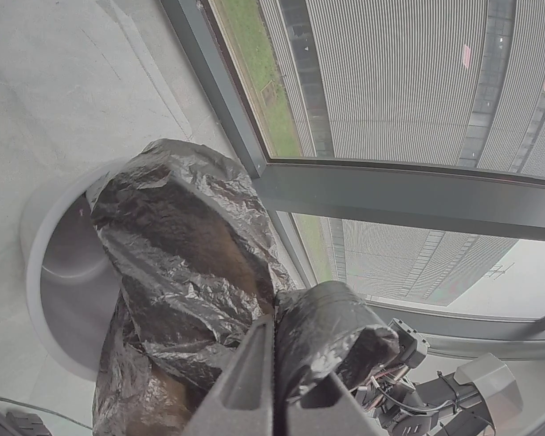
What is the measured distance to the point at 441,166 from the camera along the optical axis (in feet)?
1.783

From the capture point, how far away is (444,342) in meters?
1.553

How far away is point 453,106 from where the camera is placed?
1.321 feet

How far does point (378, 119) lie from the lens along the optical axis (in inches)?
20.26

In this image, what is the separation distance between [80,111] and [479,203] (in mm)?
872

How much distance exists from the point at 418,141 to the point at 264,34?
46.9cm

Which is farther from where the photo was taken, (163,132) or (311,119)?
(311,119)

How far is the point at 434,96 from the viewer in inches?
15.91

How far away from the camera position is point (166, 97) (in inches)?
16.57

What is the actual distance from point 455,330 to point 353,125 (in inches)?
75.53

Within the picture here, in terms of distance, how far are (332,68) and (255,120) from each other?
0.273m

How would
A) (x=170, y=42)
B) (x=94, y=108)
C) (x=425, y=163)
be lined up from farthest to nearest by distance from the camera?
(x=425, y=163) > (x=170, y=42) > (x=94, y=108)

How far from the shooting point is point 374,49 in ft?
1.241

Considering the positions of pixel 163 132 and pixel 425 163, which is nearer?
pixel 163 132

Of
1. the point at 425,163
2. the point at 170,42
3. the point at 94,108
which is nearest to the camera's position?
the point at 94,108

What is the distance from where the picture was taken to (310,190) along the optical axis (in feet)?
2.140

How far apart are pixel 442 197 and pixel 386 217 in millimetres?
162

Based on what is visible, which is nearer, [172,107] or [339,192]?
[172,107]

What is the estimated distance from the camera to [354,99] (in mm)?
493

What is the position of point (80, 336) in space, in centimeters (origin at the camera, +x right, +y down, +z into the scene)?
(-35.4, 22.8, 32.3)

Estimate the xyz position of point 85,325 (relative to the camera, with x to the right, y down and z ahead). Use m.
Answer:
(-0.345, 0.207, 0.335)

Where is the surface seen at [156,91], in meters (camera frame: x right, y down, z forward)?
(-0.239, -0.254, 0.396)

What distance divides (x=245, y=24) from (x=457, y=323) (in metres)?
2.270
